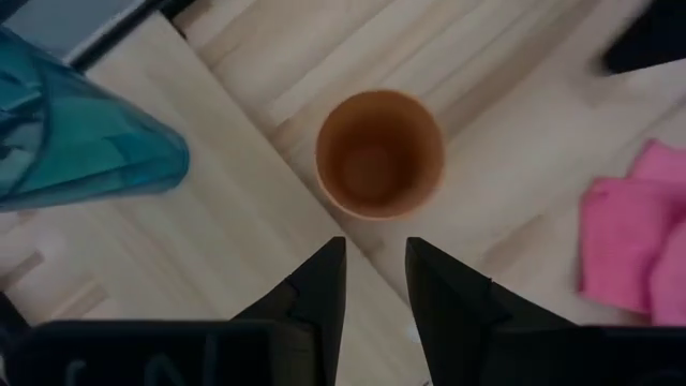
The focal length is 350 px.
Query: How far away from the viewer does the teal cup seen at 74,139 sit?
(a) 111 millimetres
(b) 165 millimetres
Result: b
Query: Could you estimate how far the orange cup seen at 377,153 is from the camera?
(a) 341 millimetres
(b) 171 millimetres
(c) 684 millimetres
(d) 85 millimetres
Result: a
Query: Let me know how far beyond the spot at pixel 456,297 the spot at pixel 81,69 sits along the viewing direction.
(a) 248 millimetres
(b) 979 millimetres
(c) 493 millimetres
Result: a
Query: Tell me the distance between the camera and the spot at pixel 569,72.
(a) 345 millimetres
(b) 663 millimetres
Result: a
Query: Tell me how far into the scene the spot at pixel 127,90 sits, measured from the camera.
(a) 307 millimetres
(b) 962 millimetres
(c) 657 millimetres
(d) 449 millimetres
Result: a
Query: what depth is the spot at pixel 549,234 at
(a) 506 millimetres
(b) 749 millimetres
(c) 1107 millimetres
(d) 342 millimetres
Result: d
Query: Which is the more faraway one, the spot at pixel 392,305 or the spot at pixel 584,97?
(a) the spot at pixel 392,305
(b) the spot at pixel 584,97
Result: b
